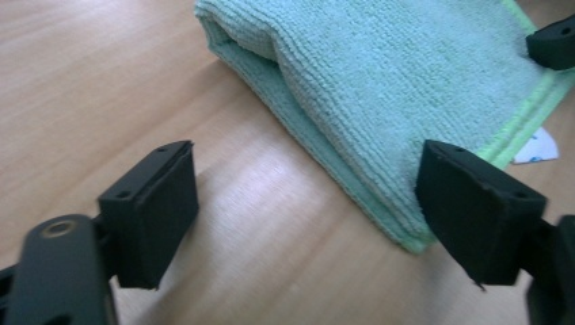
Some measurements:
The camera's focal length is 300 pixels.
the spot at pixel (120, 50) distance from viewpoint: 13 cm
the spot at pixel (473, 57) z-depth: 12 cm
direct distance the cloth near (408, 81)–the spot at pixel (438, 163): 4 cm
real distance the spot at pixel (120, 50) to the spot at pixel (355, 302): 14 cm
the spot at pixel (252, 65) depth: 12 cm
